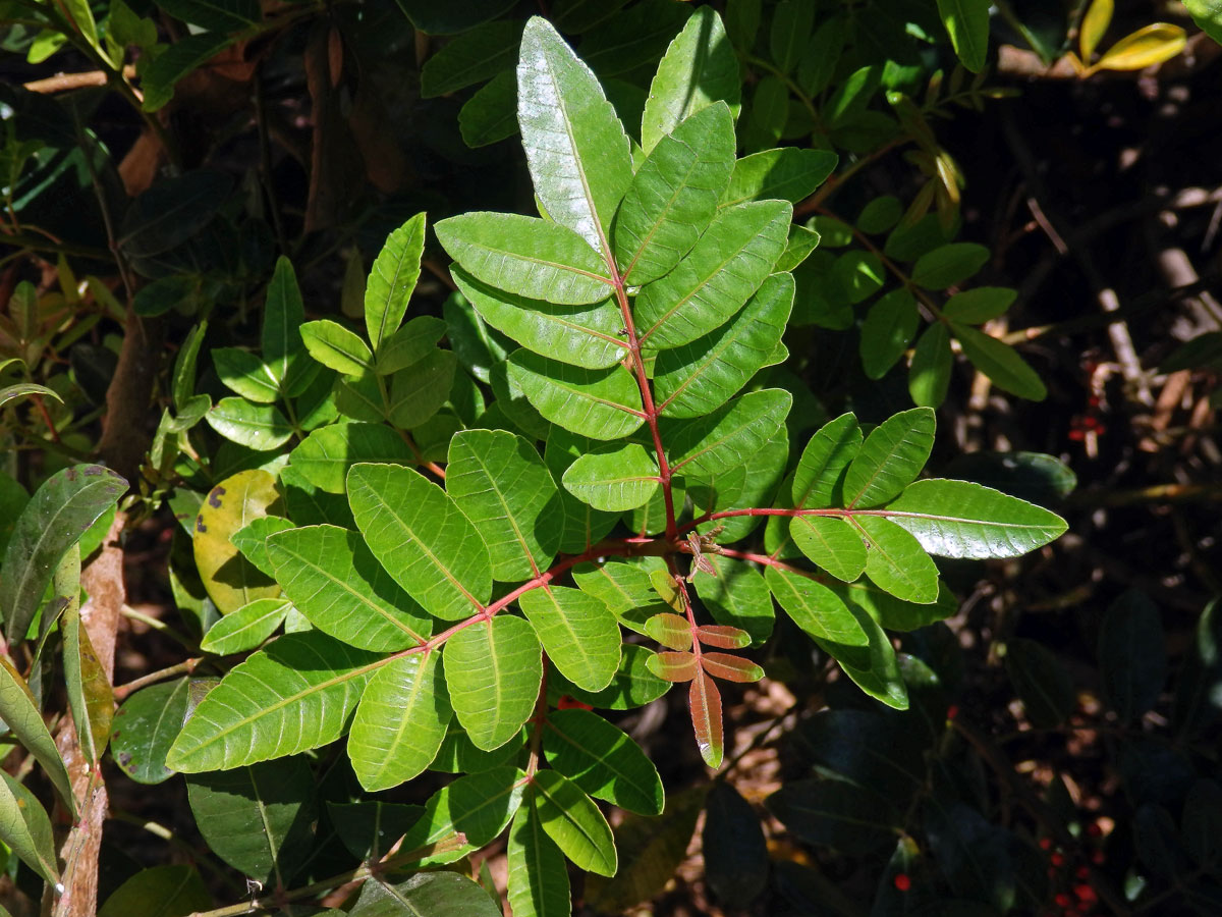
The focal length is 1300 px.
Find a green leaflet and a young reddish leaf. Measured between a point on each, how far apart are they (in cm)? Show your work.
Green leaflet: at (570, 136), depth ≈ 23.9 cm
Young reddish leaf: at (707, 719), depth ≈ 24.6 cm
Offset across the image ≈ 11.2 cm
Depth offset = 24.6 − 23.9 = 0.7 cm
Straight-line distance = √(offset across the image² + depth offset²) = √(11.2² + 0.7²) = 11.2 cm
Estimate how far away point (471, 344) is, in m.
0.287
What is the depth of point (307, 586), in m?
0.245
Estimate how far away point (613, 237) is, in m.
0.243
